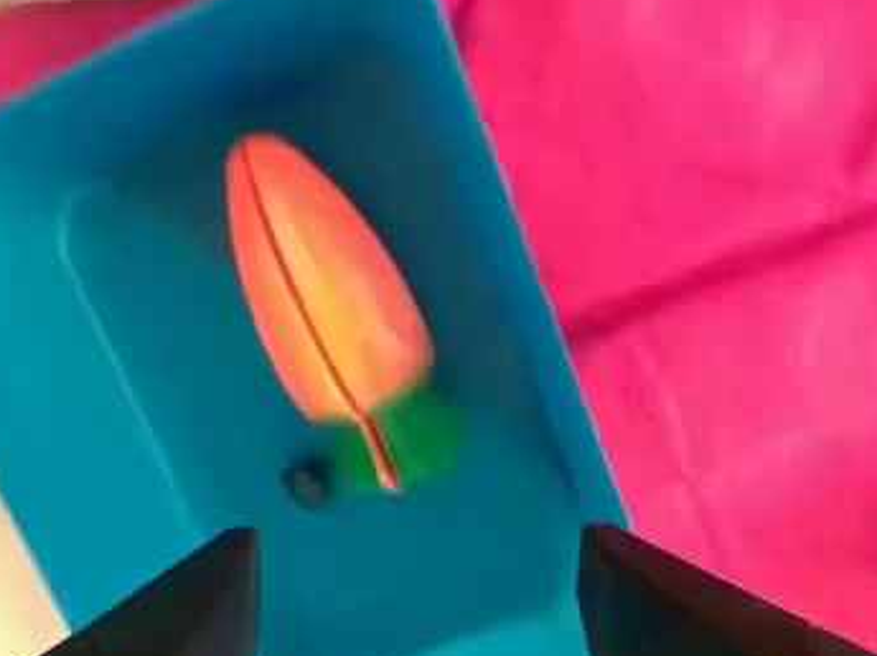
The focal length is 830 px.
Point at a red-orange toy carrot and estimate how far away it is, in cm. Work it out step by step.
Position in the image: (326, 308)
Opposite edges: (245, 138), (417, 481)
Size in pixels = √((417 − 245)² + (481 − 138)²) = 384 px
Physical size ≈ 9.3 cm
Depth = focal length × physical size ÷ size in pixels = 830 × 9.3 ÷ 384 = 20.1 cm
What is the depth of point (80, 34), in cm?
21.2
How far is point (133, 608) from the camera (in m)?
0.08
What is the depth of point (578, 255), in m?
0.22
